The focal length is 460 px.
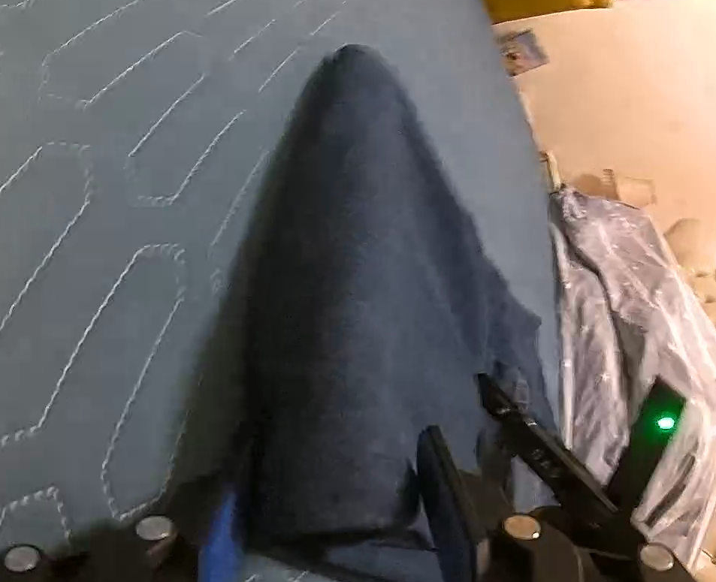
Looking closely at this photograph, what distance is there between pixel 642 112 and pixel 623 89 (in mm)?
162

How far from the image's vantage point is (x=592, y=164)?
7.565ft

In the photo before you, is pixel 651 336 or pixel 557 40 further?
pixel 557 40

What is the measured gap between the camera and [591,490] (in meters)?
0.276

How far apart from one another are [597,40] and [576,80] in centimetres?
25.7

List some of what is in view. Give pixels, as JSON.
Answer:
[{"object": "jeans", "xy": [358, 284]}]

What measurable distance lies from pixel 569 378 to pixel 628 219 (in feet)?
2.846

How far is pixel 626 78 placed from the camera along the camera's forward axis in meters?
1.913

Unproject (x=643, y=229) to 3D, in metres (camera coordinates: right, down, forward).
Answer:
(1.048, -0.244, 1.471)

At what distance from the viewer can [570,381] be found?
101.0cm

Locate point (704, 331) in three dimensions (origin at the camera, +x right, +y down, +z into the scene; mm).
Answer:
(1048, 99, 1116)

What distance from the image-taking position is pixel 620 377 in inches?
38.49

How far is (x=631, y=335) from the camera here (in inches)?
40.45

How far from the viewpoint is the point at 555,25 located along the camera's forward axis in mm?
1869

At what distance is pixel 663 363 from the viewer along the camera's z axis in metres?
0.937

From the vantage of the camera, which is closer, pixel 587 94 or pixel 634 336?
pixel 634 336

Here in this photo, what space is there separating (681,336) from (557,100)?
159.9cm

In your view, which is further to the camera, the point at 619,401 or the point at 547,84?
the point at 547,84
